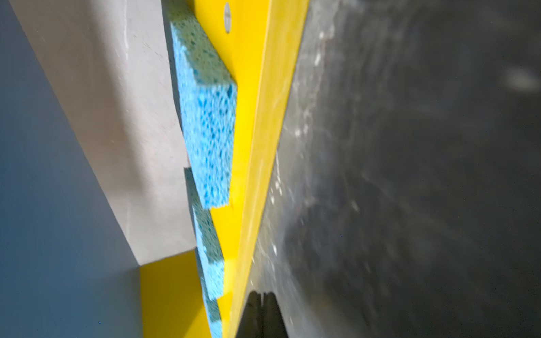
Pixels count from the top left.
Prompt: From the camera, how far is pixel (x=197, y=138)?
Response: Depth: 109 millimeters.

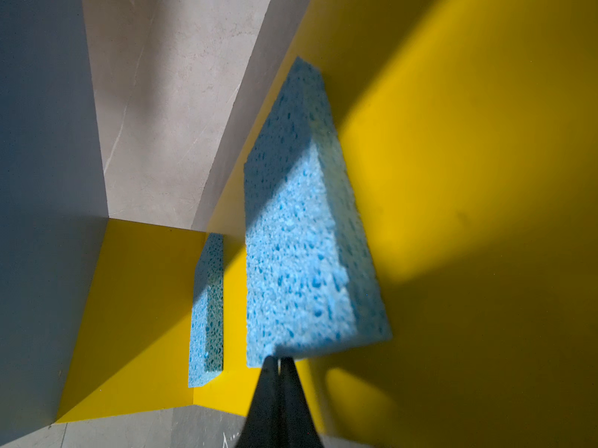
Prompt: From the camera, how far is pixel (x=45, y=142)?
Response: Depth: 120 millimeters.

